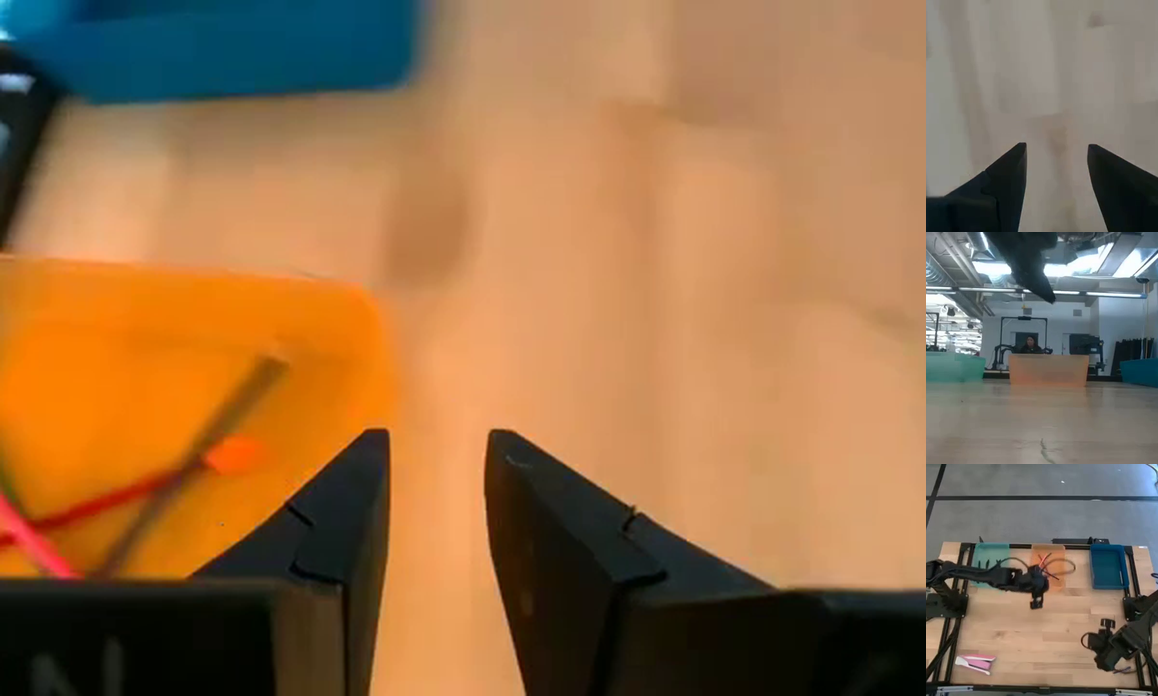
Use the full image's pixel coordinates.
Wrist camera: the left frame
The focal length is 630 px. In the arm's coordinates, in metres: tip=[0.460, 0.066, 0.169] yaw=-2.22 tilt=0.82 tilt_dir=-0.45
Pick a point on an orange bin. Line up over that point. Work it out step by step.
Orange bin: at (148, 367)
Spot straight below the gripper: (496, 574)
Gap right in the picture ≈ -0.174 m
Gap up in the picture ≈ 0.107 m
Picture right, in the arm's axes = (cos(yaw), sin(yaw)) = (cos(-2.22), sin(-2.22)) = (-0.605, -0.797)
Picture up, in the arm's axes = (-sin(yaw), cos(yaw)) = (0.797, -0.605)
Move = gap right × picture right + gap up × picture up = -0.174 × (-0.605, -0.797) + 0.107 × (0.797, -0.605) = (0.191, 0.074) m
Target = tip + move = (0.460, 0.066) + (0.191, 0.074) = (0.651, 0.140) m
Length of the move = √(0.191² + 0.074²) = 0.205 m
Already lined up (within 0.02 m)? 0.205 ≥ 0.02, so no
